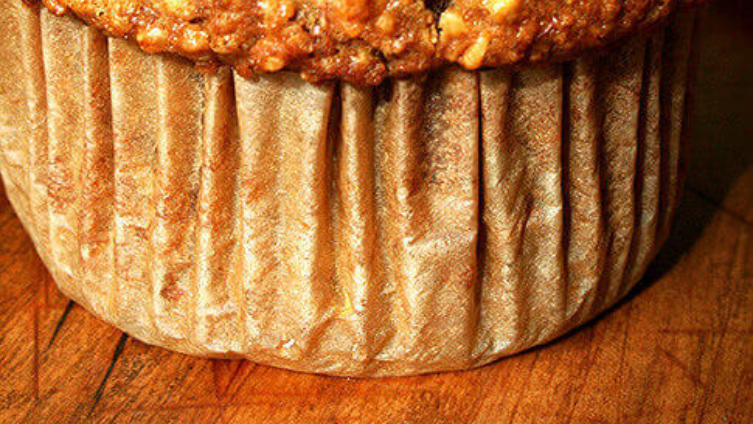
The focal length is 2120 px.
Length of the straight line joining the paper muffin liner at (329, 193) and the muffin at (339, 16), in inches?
0.9
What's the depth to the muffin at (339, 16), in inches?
7.4
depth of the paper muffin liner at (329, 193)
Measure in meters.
0.203
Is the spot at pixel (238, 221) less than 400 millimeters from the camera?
Yes
